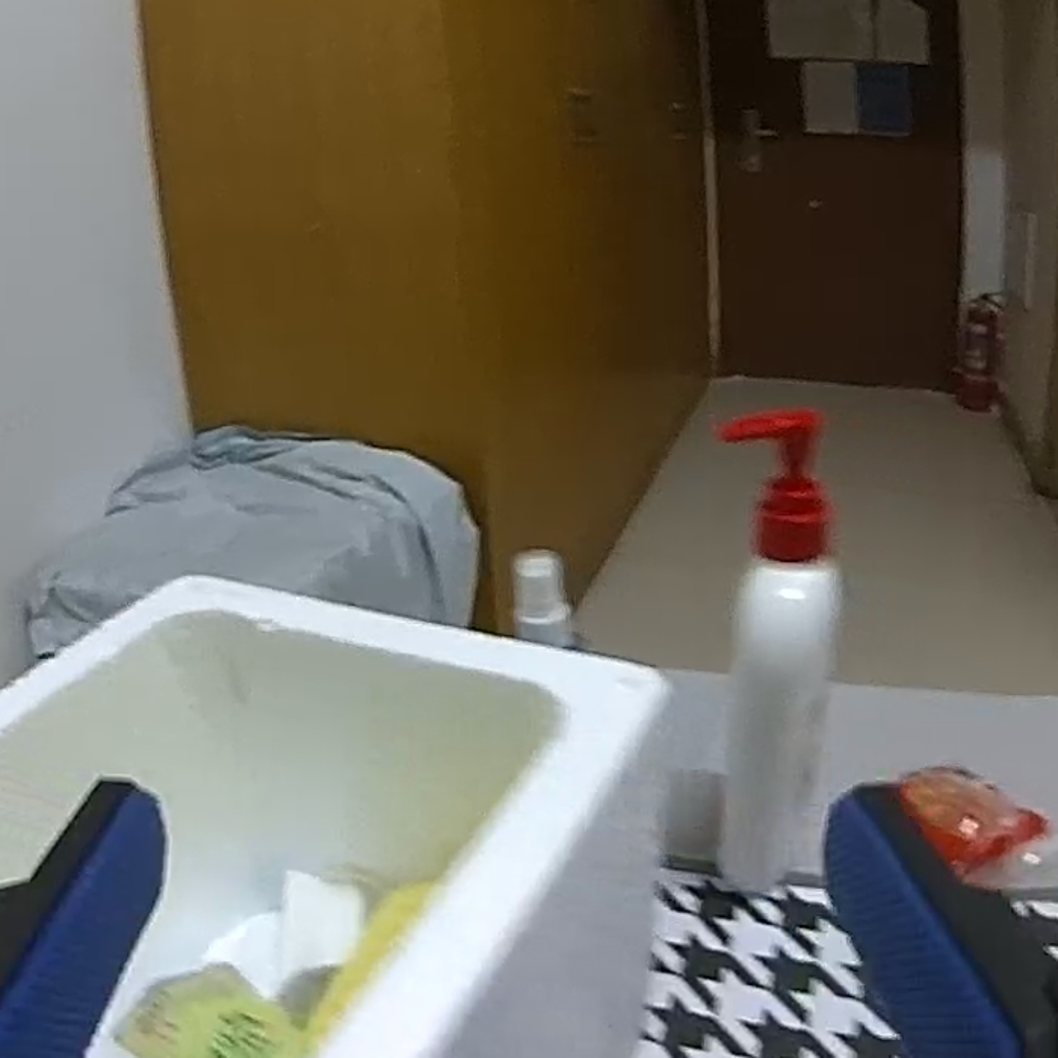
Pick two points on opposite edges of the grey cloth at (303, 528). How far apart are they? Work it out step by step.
Physical size ≈ 66.0 cm
Edges: (62, 547), (470, 516)
Size in pixels = √((470 − 62)² + (547 − 516)²) = 409 px
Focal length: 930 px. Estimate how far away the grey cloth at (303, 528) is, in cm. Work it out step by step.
Distance from the camera = focal length × physical size / size in pixels = 930 × 66.0 / 409 = 150.1 cm
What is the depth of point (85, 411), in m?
1.41
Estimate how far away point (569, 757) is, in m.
0.21
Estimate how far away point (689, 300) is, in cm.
318.0
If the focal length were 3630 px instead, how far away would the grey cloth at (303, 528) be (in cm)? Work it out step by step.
Distance from the camera = focal length × physical size / size in pixels = 3630 × 66.0 / 409 = 585.8 cm
